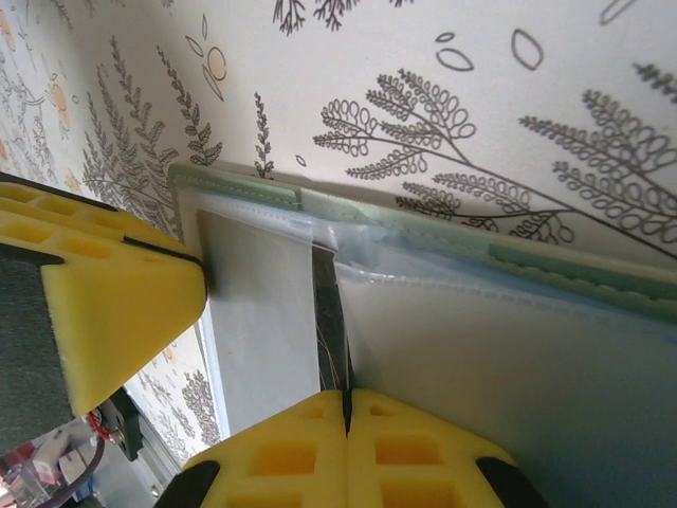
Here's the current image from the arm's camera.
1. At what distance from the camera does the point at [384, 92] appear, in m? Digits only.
0.070
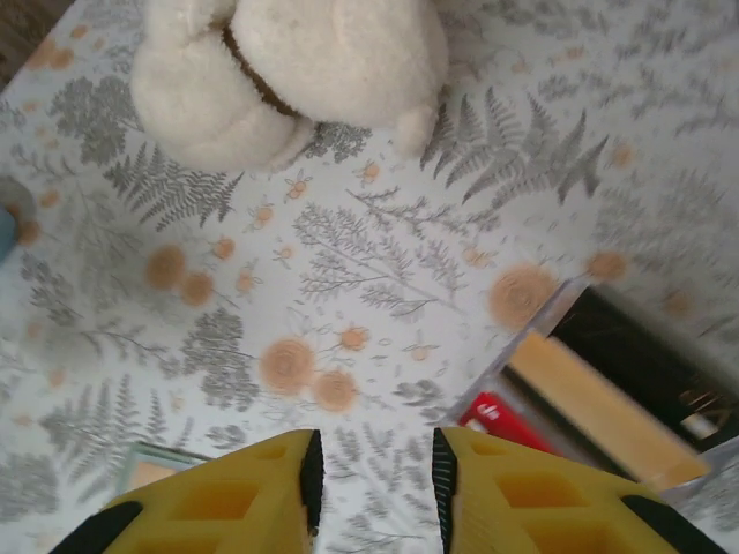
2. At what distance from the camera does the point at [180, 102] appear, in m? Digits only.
0.298
